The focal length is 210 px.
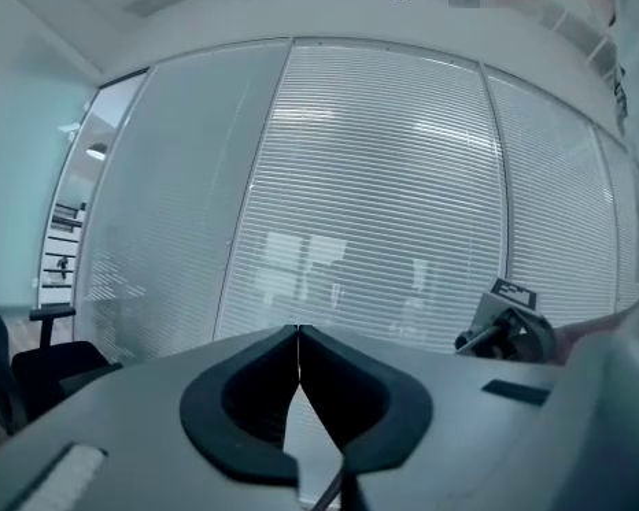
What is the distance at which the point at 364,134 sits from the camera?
760 mm

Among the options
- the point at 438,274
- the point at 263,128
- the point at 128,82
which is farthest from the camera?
the point at 128,82

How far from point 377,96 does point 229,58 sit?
92.7 centimetres

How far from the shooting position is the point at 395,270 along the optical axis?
0.727 m

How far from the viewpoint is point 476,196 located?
0.723 meters

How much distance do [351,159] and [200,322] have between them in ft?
2.967

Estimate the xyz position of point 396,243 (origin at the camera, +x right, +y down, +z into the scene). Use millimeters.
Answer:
(278, -40, 732)

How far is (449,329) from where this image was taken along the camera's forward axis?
0.700 m

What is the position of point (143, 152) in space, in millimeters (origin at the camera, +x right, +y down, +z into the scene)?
(-995, -564, 833)

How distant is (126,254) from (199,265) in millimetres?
490

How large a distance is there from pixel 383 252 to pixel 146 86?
1871 millimetres

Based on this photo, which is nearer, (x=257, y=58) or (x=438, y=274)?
(x=438, y=274)

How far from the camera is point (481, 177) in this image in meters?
0.724

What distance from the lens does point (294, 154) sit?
77.4 cm

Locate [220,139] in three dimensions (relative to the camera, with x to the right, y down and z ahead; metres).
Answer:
(-0.462, -0.544, 0.804)

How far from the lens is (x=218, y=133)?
806mm

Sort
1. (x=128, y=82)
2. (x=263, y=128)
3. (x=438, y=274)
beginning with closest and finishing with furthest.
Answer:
(x=438, y=274)
(x=263, y=128)
(x=128, y=82)

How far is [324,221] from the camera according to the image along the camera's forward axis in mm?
753

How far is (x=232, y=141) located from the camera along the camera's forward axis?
799 mm

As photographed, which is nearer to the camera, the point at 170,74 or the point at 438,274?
the point at 438,274

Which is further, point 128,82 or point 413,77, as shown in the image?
point 128,82

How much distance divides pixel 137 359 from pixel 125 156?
1176 millimetres

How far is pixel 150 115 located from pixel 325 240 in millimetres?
1330
